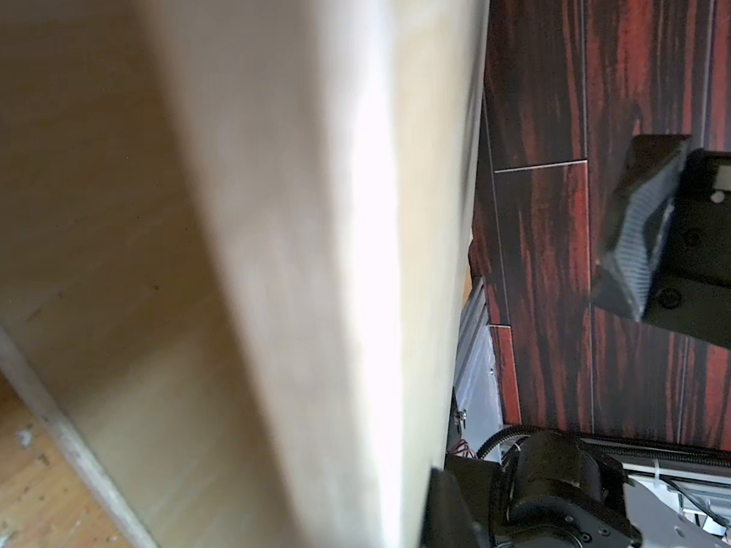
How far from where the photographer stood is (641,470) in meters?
0.589

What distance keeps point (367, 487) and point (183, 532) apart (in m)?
0.128

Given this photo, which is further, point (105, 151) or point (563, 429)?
point (563, 429)

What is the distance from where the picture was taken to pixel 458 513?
0.079 meters

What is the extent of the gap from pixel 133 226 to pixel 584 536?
319 mm

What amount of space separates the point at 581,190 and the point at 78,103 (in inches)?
19.40

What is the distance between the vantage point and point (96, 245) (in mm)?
124

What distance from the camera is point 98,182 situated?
12.4 cm

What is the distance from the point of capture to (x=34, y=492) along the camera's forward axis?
113mm

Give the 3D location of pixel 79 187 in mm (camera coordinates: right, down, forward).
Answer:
(-82, -23, 120)

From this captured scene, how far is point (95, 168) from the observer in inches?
4.85

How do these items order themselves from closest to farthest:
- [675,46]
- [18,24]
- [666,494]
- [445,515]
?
[445,515] < [18,24] < [675,46] < [666,494]

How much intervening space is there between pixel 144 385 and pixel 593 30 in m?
0.484

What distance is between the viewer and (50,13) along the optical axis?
112 millimetres

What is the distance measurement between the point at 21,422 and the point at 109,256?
46 millimetres

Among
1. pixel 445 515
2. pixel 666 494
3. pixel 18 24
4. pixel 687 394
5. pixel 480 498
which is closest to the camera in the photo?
pixel 445 515

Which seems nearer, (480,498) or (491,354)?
(480,498)

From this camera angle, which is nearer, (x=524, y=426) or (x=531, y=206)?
(x=531, y=206)

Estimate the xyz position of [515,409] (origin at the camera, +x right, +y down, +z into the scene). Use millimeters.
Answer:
(254, 213, 667)

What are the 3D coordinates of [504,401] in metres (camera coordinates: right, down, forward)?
(0.237, 0.201, 0.668)

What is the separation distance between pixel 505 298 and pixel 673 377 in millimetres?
247

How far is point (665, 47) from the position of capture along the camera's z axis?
0.377 metres

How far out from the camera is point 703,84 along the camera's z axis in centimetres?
37.6
